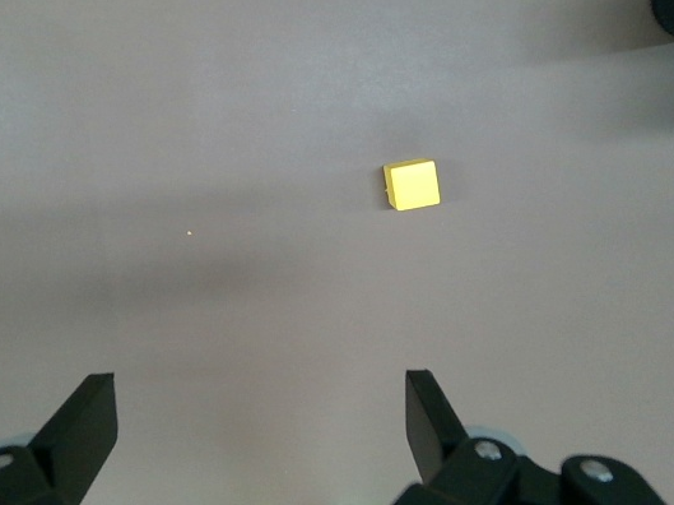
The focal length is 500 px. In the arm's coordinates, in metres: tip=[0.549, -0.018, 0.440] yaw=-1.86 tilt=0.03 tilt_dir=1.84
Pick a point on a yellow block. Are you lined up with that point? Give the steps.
Yellow block: at (413, 189)
Going straight down, the gripper lands at: (292, 200)
Error right in the picture ≈ 0.138 m
Error up in the picture ≈ 0.018 m
Picture right, in the arm's axes = (cos(yaw), sin(yaw)) = (cos(-1.86), sin(-1.86)) = (-0.285, -0.958)
Picture up, in the arm's axes = (-sin(yaw), cos(yaw)) = (0.958, -0.285)
Move = error right · picture right + error up · picture up = 0.138 · (-0.285, -0.958) + 0.018 · (0.958, -0.285) = (-0.022, -0.137) m
New position = tip + move = (0.549, -0.018) + (-0.022, -0.137) = (0.527, -0.155) m
Distance to move = √((-0.022)² + (-0.137)²) = 0.139 m
Lined up (within 0.02 m)? 0.139 ≥ 0.02, so no
